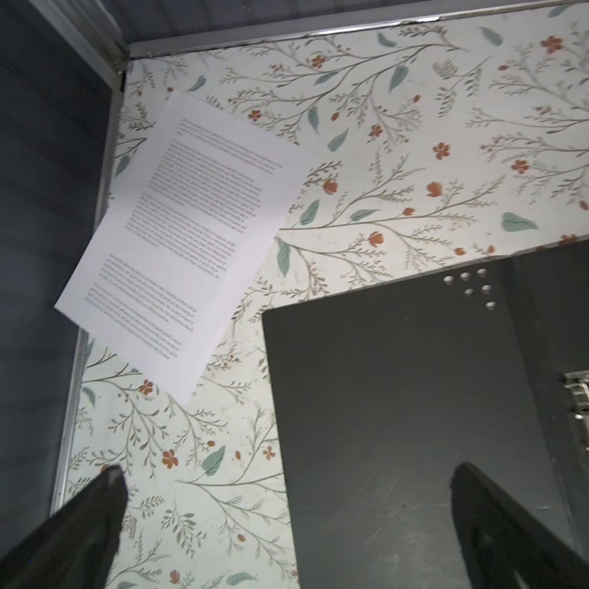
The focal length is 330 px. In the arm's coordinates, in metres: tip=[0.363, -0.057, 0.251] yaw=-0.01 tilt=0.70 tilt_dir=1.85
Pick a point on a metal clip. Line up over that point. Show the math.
Metal clip: pixel (587, 383)
Going straight down, the gripper lands at: (341, 399)
Offset right in the image ≈ 0.210 m
Offset up in the image ≈ 0.015 m
Image right, in the arm's axes = (cos(yaw), sin(yaw)) = (cos(-0.01), sin(-0.01)) = (1.000, -0.010)
Image up, in the arm's axes = (-sin(yaw), cos(yaw)) = (0.010, 1.000)
Move = offset right × image right + offset up × image up = 0.210 × (1.000, -0.010) + 0.015 × (0.010, 1.000) = (0.210, 0.013) m
New position = tip + move = (0.363, -0.057) + (0.210, 0.013) = (0.573, -0.044) m
Distance to move = √(0.210² + 0.013²) = 0.210 m
Lined up to begin with (within 0.02 m)? 0.210 ≥ 0.02, so no
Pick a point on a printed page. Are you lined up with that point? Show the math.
Printed page: pixel (207, 189)
Going straight down, the gripper lands at: (341, 399)
Offset right in the image ≈ -0.147 m
Offset up in the image ≈ 0.222 m
Image right, in the arm's axes = (cos(yaw), sin(yaw)) = (cos(-0.01), sin(-0.01)) = (1.000, -0.010)
Image up, in the arm's axes = (-sin(yaw), cos(yaw)) = (0.010, 1.000)
Move = offset right × image right + offset up × image up = -0.147 × (1.000, -0.010) + 0.222 × (0.010, 1.000) = (-0.145, 0.223) m
New position = tip + move = (0.363, -0.057) + (-0.145, 0.223) = (0.218, 0.166) m
Distance to move = √((-0.145)² + 0.223²) = 0.266 m
Lined up (within 0.02 m)? 0.266 ≥ 0.02, so no
